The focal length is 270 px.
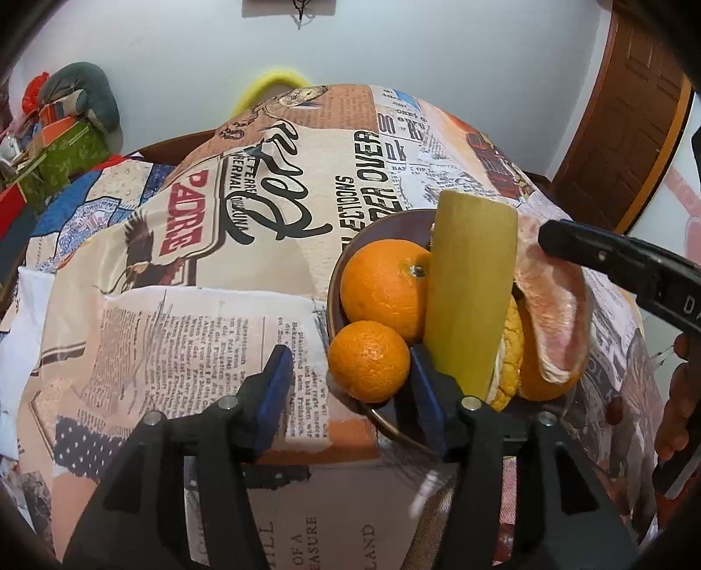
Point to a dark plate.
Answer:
(351,245)

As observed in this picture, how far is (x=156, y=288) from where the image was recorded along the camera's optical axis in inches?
5.79

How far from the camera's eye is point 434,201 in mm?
292

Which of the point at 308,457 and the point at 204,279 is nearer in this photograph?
the point at 308,457

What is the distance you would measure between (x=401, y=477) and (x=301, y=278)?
135mm

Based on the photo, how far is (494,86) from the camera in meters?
1.129

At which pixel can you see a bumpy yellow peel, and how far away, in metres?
(511,355), 0.109 metres

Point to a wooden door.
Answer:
(622,131)

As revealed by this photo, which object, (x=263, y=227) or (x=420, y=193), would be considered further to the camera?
(x=420, y=193)

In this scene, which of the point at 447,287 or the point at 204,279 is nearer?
the point at 447,287

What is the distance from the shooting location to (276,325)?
14.9 centimetres

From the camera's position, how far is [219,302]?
0.148 m

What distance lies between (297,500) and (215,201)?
247 millimetres

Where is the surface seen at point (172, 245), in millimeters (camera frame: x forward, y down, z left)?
(182, -30, 145)

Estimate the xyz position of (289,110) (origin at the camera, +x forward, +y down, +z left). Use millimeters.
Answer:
(387, -297, 107)

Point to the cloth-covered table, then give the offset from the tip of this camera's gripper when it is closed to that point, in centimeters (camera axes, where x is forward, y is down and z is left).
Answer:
(219, 245), offset (5.1, -6.2, 9.7)

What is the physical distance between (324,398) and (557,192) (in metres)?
2.452

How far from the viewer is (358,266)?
0.137 metres

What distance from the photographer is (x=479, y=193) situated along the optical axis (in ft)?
1.032

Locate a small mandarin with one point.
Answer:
(369, 361)

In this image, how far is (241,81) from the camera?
0.929 m

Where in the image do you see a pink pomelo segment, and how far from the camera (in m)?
[557, 315], 0.109 m

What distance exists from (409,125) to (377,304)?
0.432m
